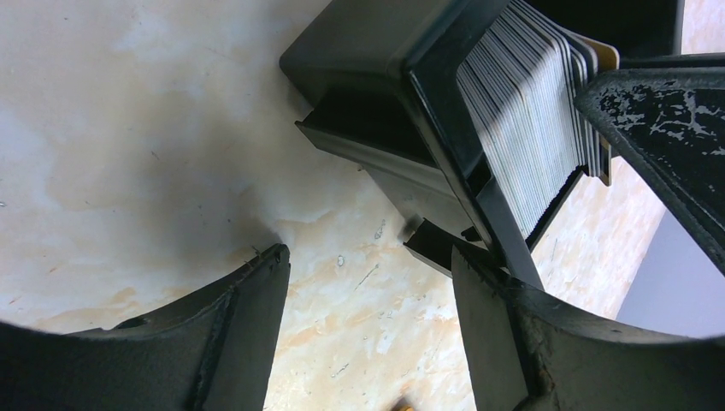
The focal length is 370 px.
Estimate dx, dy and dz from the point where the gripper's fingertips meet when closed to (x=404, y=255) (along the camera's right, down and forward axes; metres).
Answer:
(0.020, 0.008, 0.056)

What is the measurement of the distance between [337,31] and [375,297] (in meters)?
0.139

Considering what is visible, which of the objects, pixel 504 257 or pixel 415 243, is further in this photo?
pixel 415 243

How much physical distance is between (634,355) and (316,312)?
5.78 inches

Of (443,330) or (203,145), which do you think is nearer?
(203,145)

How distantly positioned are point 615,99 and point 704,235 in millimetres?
43

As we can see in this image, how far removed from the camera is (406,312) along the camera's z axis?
223 millimetres

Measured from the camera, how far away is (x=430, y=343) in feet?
0.828

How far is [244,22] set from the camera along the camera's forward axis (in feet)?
0.384

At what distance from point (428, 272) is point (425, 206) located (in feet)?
0.320

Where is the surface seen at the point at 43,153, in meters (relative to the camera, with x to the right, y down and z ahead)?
(-0.086, -0.014, 0.097)

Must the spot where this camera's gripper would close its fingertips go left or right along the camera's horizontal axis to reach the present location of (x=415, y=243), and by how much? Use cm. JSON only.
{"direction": "right", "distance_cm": 2.4}

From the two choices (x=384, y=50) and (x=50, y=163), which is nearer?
(x=384, y=50)

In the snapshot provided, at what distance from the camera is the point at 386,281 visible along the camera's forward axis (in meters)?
0.202

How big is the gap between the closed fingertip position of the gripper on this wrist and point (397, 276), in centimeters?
6.4

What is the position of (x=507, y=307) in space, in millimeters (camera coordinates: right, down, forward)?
(34, 25, 89)

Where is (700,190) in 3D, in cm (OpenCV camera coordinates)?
(9.0, -0.4, 9.9)

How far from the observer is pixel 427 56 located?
69 mm

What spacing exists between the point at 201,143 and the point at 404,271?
0.426ft

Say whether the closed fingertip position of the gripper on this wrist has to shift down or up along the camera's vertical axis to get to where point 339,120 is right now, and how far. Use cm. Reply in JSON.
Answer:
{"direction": "up", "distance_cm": 4.5}

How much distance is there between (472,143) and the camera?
8.2cm

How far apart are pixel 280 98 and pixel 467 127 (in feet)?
0.256

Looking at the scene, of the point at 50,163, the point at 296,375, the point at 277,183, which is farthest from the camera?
the point at 296,375

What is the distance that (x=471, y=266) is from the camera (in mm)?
122

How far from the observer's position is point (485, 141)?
9.7 centimetres

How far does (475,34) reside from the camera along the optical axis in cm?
7.4

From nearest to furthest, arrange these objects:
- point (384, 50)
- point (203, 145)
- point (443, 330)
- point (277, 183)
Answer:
point (384, 50)
point (203, 145)
point (277, 183)
point (443, 330)
